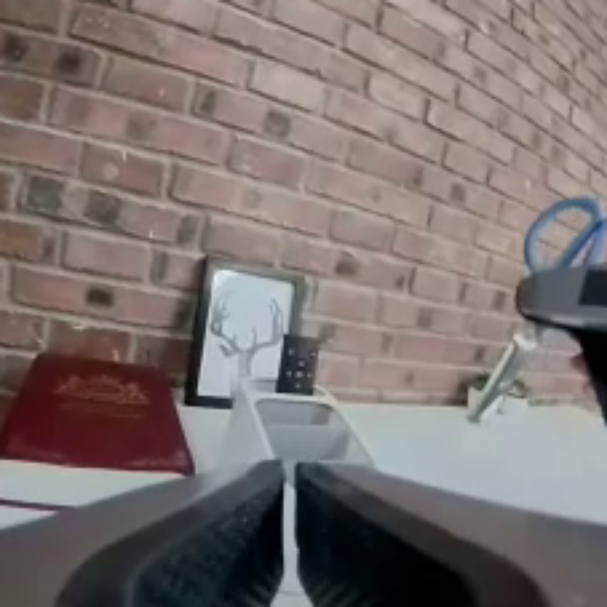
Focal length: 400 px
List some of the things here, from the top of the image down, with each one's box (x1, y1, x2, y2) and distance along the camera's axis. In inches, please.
- framed deer picture: [185, 257, 305, 406], 22.2 in
- white plastic container: [222, 382, 374, 465], 14.2 in

